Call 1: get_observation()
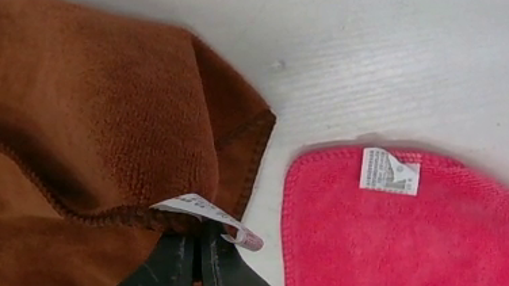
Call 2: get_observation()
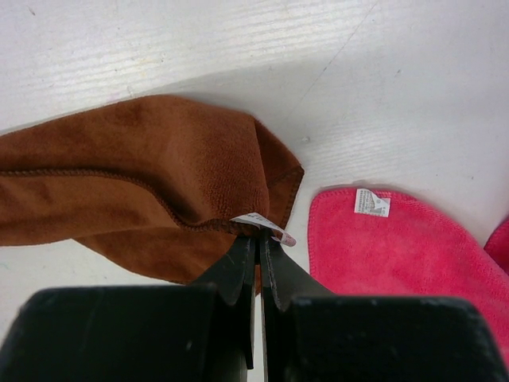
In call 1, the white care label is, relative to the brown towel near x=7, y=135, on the right.
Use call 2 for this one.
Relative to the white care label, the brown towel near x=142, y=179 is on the left in the image.
